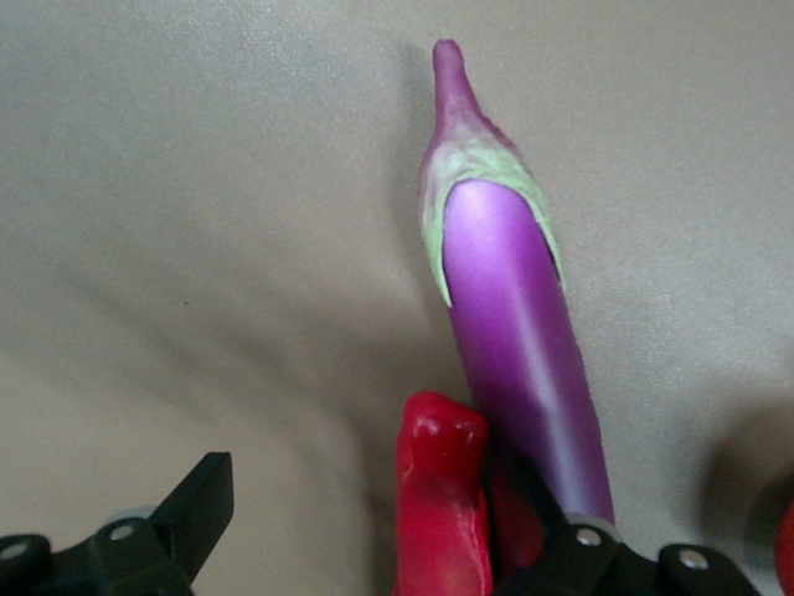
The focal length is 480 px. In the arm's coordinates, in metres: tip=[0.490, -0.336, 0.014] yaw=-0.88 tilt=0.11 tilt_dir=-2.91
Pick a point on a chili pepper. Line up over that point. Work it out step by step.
Chili pepper: at (441, 503)
Going straight down, the gripper lands at: (376, 455)
Gap right in the image ≈ 0.023 m
Gap up in the image ≈ 0.011 m, ignoring height (the point only appears below the landing spot because of the viewpoint)
Image right, in the arm's axes = (cos(yaw), sin(yaw)) = (cos(-0.88), sin(-0.88)) = (0.637, -0.771)
Image up, in the arm's axes = (-sin(yaw), cos(yaw)) = (0.771, 0.637)
Move = gap right × image right + gap up × image up = 0.023 × (0.637, -0.771) + 0.011 × (0.771, 0.637) = (0.023, -0.011) m
Goal = tip + move = (0.490, -0.336) + (0.023, -0.011) = (0.513, -0.347) m
Distance to move = √(0.023² + (-0.011)²) = 0.025 m
Lined up already (within 0.02 m)? 0.025 ≥ 0.02, so no
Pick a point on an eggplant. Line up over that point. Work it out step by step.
Eggplant: at (521, 337)
Going straight down, the gripper lands at: (376, 455)
Gap right in the image ≈ 0.045 m
Gap up in the image ≈ 0.058 m
Image right, in the arm's axes = (cos(yaw), sin(yaw)) = (cos(-0.88), sin(-0.88)) = (0.637, -0.771)
Image up, in the arm's axes = (-sin(yaw), cos(yaw)) = (0.771, 0.637)
Move = gap right × image right + gap up × image up = 0.045 × (0.637, -0.771) + 0.058 × (0.771, 0.637) = (0.073, 0.002) m
Goal = tip + move = (0.490, -0.336) + (0.073, 0.002) = (0.563, -0.334) m
Distance to move = √(0.073² + 0.002²) = 0.073 m
Lined up already (within 0.02 m)? 0.073 ≥ 0.02, so no
